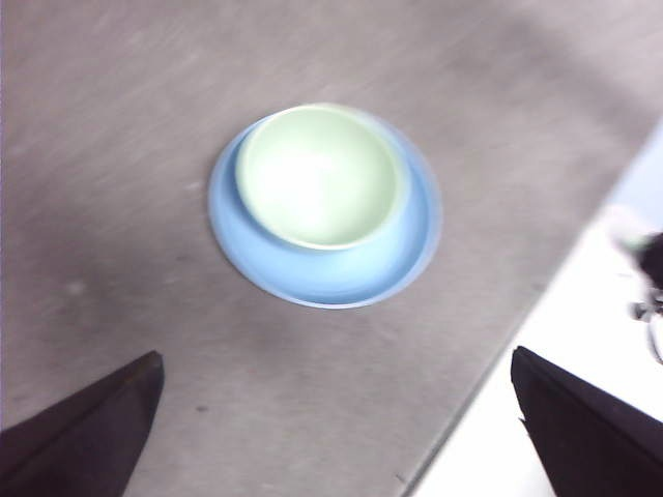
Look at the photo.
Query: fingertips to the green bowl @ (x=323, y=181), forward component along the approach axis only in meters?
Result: 0.340 m
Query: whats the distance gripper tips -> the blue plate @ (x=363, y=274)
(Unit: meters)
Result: 0.294 m
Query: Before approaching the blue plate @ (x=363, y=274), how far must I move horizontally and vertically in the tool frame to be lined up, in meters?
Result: right by 0.020 m; down by 0.096 m
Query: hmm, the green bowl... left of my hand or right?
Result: left
